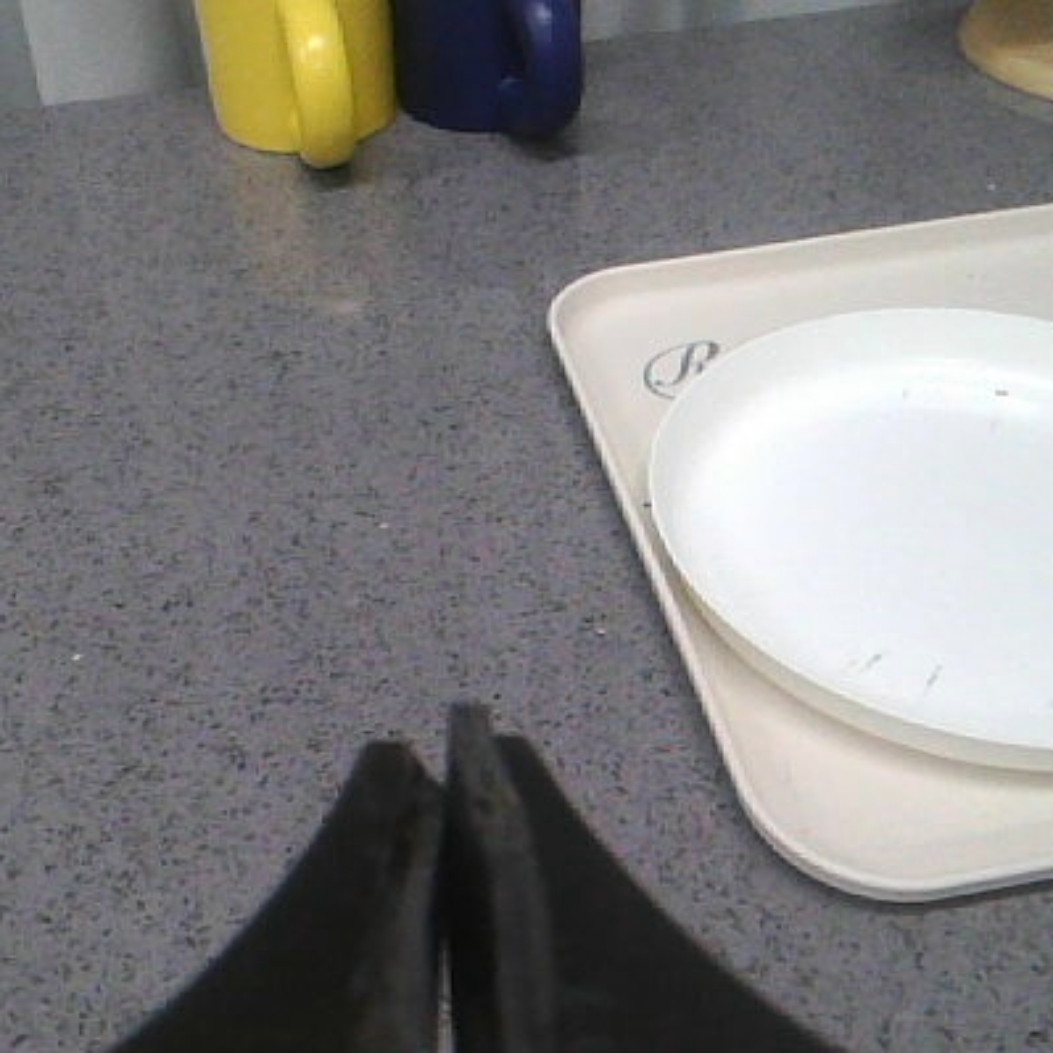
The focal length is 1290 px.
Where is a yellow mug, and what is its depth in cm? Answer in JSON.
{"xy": [294, 30], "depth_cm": 52.9}
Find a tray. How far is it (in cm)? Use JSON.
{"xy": [874, 816], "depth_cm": 31.1}
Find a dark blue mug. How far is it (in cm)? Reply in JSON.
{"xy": [486, 51], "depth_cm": 56.7}
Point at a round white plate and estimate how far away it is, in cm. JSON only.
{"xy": [985, 531], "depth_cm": 37.8}
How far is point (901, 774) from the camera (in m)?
0.32
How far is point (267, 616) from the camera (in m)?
0.37
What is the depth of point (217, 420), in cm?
44.5
